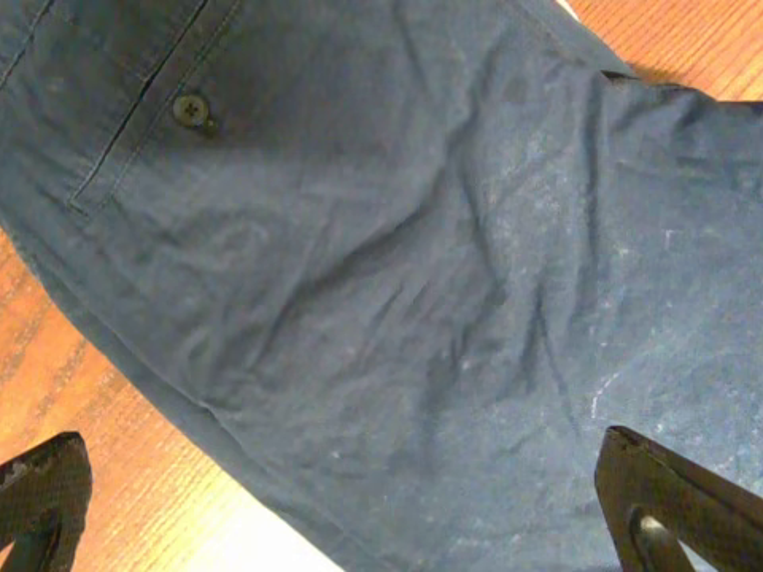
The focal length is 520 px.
Across and up/down, how far is the dark button from where the TCP is pointing?
1. right by 6.9cm, up by 4.8cm
2. right by 6.9cm, down by 4.8cm
3. left by 6.9cm, up by 4.8cm
4. left by 6.9cm, down by 4.8cm
3
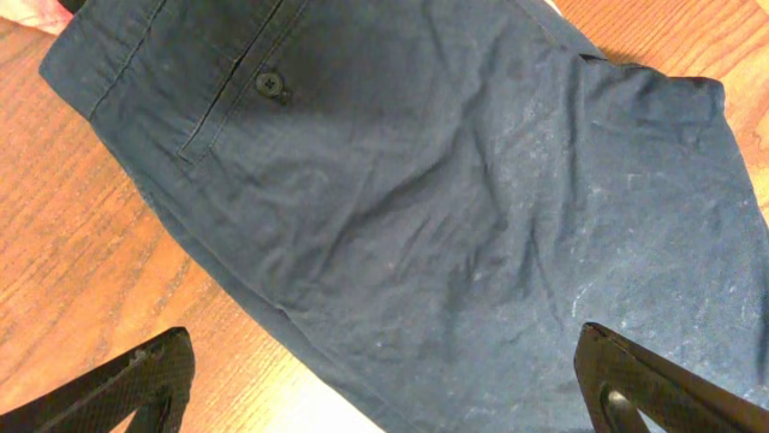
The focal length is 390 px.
Across and up/down, how far is the dark button from where the TCP is pointing?
1. right by 6.9cm, up by 4.8cm
2. left by 6.9cm, up by 4.8cm
3. left by 6.9cm, down by 4.8cm
4. right by 6.9cm, down by 4.8cm
2
